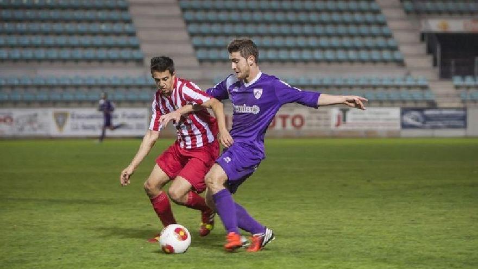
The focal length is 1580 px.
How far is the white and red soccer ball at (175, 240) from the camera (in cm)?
1247.7
